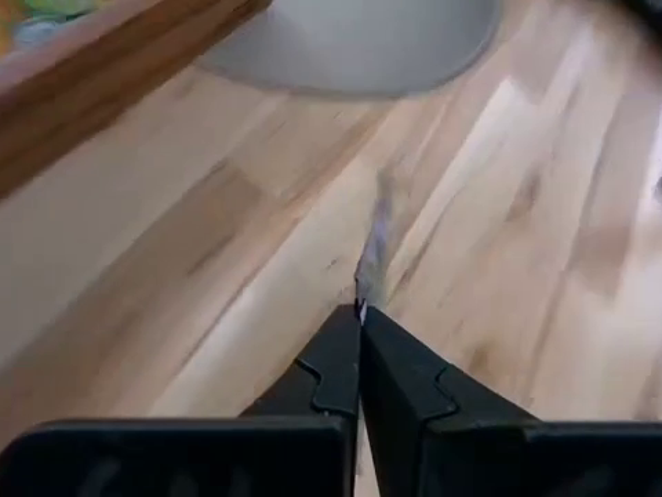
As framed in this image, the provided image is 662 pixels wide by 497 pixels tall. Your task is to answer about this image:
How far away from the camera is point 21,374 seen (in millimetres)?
139

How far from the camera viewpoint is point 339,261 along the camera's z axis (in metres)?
0.202

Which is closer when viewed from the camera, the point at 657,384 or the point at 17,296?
the point at 17,296

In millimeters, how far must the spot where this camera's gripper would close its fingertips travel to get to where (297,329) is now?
77

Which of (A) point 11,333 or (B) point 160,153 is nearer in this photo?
(A) point 11,333

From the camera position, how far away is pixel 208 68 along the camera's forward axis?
0.206 metres

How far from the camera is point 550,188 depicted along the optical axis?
0.925 feet

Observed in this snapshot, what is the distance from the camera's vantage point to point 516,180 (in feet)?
0.888

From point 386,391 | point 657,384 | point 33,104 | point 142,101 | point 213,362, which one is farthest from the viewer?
point 657,384

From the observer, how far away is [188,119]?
195mm

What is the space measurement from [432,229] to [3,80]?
0.183 metres

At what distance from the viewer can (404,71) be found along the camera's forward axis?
0.861 ft

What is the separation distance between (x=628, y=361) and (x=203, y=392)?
0.239m

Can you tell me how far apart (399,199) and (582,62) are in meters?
0.239

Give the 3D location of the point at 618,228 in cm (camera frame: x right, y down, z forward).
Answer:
(19.1, -1.3, 29.7)

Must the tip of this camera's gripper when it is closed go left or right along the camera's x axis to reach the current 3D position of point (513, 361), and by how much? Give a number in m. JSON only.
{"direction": "right", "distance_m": 0.083}

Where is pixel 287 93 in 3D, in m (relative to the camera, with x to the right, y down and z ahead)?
(-0.022, -0.077, 0.222)

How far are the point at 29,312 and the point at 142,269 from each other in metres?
0.038

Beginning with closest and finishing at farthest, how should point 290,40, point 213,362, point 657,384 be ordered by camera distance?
point 213,362, point 290,40, point 657,384

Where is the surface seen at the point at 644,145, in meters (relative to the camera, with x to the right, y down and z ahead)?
(0.243, -0.080, 0.348)

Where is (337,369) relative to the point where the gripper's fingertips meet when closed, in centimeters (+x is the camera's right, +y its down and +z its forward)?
(-0.7, -0.1, -3.8)

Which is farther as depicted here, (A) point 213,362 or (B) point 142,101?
(B) point 142,101

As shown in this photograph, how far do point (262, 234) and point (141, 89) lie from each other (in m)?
0.077

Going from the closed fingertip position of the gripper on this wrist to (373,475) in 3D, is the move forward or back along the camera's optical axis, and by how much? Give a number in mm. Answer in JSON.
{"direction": "forward", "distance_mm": 65}

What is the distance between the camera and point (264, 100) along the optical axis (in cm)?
21.5

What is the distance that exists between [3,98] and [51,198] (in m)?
0.047

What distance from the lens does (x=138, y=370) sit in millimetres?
154
